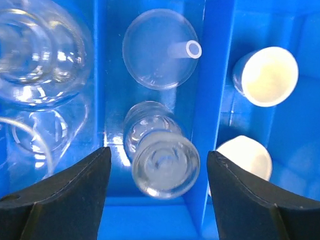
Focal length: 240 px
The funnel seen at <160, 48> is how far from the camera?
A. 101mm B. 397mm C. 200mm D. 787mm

C. 200mm

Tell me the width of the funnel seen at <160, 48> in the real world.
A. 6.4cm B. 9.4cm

A. 6.4cm

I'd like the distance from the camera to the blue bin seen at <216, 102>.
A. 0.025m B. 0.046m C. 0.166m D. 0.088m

C. 0.166m

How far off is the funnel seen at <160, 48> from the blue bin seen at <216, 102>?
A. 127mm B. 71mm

B. 71mm

